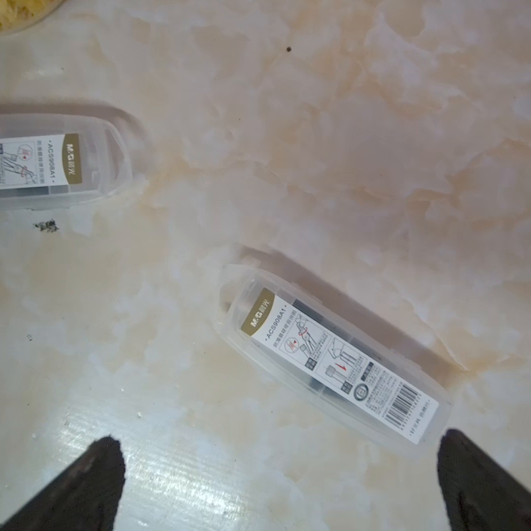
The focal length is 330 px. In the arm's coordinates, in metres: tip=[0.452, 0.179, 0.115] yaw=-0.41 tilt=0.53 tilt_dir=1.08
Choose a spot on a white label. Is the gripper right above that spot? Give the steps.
White label: at (287, 332)
Going straight down, the gripper lands at: (274, 372)
Gap right in the image ≈ 0.006 m
Gap up in the image ≈ 0.023 m
Image right, in the arm's axes = (cos(yaw), sin(yaw)) = (cos(-0.41), sin(-0.41)) = (0.917, -0.399)
Image up, in the arm's axes = (-sin(yaw), cos(yaw)) = (0.399, 0.917)
Move = gap right · image right + gap up · image up = 0.006 · (0.917, -0.399) + 0.023 · (0.399, 0.917) = (0.015, 0.019) m
Target = tip + move = (0.452, 0.179) + (0.015, 0.019) = (0.467, 0.198) m
Distance to move = √(0.015² + 0.019²) = 0.024 m
Lined up (within 0.02 m)? 0.024 ≥ 0.02, so no
